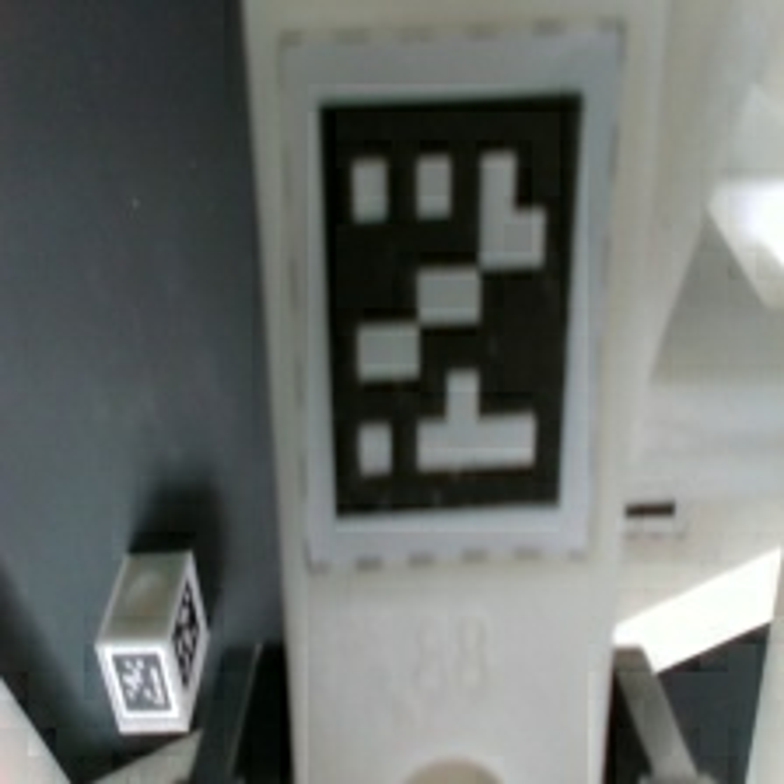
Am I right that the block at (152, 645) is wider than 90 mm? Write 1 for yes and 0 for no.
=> 0
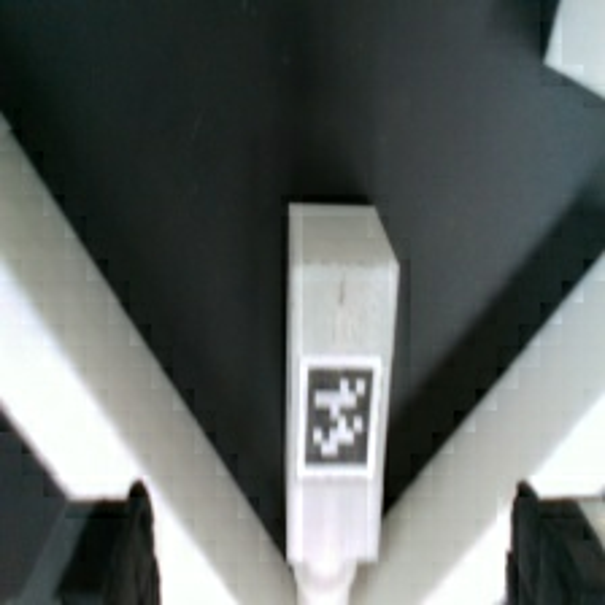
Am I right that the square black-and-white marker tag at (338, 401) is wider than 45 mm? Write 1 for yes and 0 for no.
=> 0
